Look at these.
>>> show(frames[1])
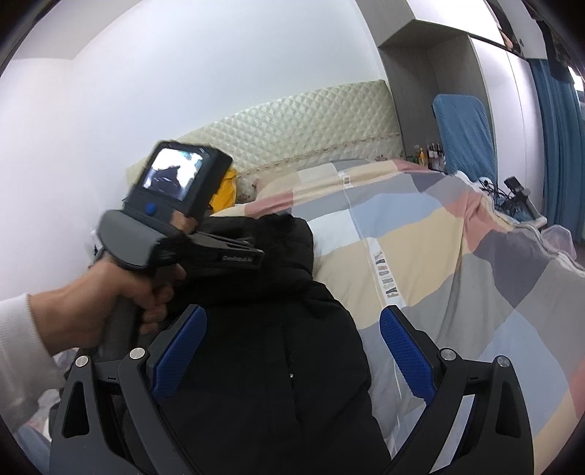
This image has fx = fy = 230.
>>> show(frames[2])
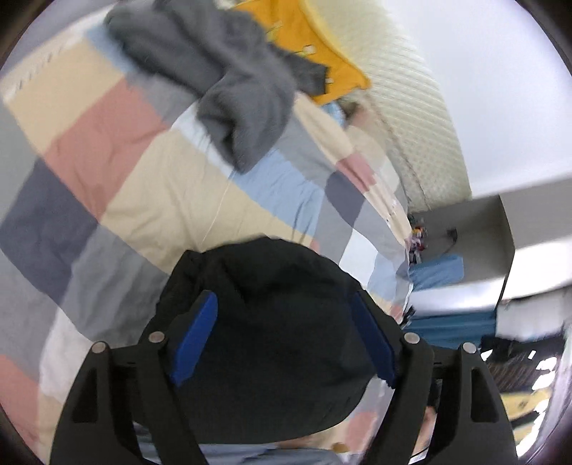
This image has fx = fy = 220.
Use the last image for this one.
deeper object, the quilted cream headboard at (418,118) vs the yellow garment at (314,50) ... The quilted cream headboard.
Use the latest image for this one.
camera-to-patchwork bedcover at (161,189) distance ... 12.9 inches.
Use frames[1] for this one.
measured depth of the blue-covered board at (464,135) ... 26.8 inches.
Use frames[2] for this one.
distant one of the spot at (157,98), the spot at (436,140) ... The spot at (436,140).
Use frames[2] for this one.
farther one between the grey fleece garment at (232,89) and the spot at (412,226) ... The spot at (412,226).
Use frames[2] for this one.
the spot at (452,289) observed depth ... 48.2 inches.
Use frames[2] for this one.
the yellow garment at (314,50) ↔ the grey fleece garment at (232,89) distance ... 22.6 inches.
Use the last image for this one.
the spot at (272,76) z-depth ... 17.8 inches.
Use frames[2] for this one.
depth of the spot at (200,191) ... 15.3 inches.
